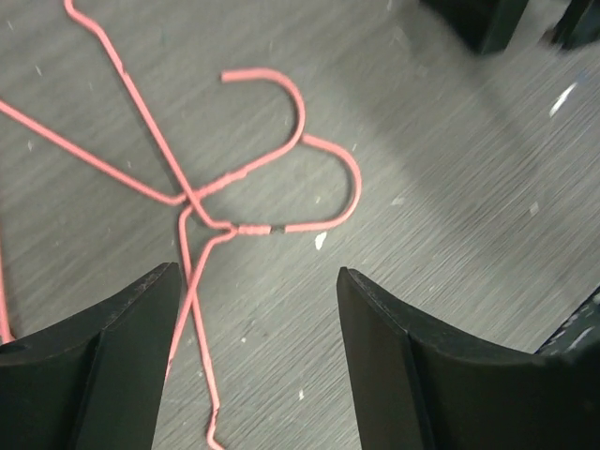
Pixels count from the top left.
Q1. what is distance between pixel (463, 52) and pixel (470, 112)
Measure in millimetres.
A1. Best guess: 44 millimetres.

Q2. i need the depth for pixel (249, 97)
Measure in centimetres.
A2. Depth: 25.6 centimetres.

